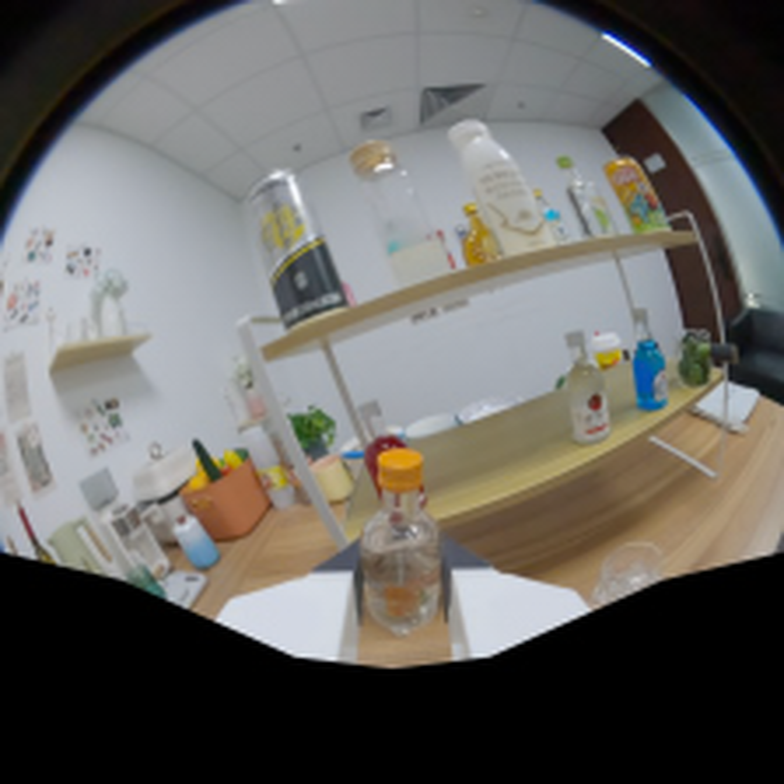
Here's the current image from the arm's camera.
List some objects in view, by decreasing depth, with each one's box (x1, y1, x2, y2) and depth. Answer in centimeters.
green plant: [290, 406, 336, 448]; 143.0 cm
white bottle: [242, 424, 294, 508]; 68.5 cm
orange basket: [178, 458, 270, 542]; 59.3 cm
blue bottle: [175, 514, 220, 570]; 48.1 cm
glass bottle with cork: [462, 203, 500, 266]; 30.4 cm
red bottle: [364, 416, 427, 504]; 24.4 cm
glass bottle with cork: [567, 332, 609, 444]; 21.7 cm
glass bottle with cork: [350, 140, 452, 287]; 21.0 cm
black and silver can: [248, 168, 346, 329]; 19.8 cm
white bottle: [448, 119, 556, 256]; 19.6 cm

